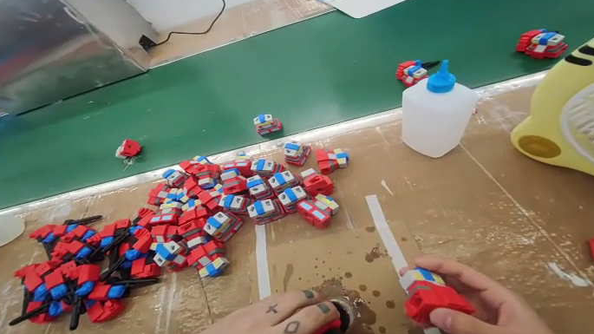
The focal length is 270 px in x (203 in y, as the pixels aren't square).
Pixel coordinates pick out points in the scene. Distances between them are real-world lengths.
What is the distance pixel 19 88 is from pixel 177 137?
0.846 meters

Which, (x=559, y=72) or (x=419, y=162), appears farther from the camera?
(x=419, y=162)

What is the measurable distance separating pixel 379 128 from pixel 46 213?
2.409 feet

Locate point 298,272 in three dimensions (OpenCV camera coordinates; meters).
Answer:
(0.000, 0.173, 0.391)

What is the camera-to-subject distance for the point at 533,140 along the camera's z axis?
348 mm

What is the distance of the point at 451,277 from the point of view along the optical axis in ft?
1.036

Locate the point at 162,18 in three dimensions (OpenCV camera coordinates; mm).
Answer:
(-598, -861, 1034)

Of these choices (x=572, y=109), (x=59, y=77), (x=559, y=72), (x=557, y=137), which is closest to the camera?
(x=559, y=72)

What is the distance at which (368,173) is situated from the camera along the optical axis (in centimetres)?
43.5

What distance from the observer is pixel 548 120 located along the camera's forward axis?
30.7 centimetres

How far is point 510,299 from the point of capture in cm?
27.5

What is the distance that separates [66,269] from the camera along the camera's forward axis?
1.482 ft

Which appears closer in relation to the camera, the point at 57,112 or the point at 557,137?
the point at 557,137

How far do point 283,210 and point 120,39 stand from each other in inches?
38.26

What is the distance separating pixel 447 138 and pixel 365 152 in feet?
0.407

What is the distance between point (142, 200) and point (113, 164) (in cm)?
19.9

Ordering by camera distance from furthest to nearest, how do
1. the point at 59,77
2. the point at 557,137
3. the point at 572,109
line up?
the point at 59,77, the point at 557,137, the point at 572,109

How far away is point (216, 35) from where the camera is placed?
941 millimetres

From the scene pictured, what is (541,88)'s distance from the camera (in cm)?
28.1

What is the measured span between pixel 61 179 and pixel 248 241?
566 mm

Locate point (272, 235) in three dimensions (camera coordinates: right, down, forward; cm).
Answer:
(-3.7, 12.7, 43.0)

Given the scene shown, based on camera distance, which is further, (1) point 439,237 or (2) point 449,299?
(1) point 439,237

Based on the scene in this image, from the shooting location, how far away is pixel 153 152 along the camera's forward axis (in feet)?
2.050
